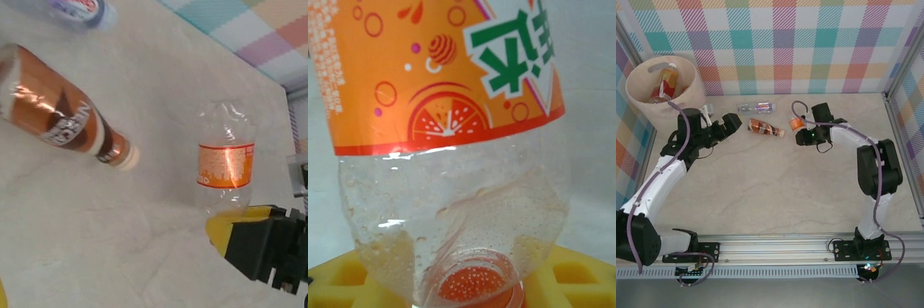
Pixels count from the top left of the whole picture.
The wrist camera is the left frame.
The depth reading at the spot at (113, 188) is 0.386 m.
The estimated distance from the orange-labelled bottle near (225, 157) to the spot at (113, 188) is 0.126 m.
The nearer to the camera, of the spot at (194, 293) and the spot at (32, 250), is the spot at (32, 250).
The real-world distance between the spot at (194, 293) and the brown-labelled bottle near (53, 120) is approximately 0.281 m.
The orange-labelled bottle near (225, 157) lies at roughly 0.340 m from the camera.
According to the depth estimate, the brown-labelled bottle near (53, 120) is 0.283 m from the camera.
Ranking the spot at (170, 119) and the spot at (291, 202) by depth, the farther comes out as the spot at (291, 202).
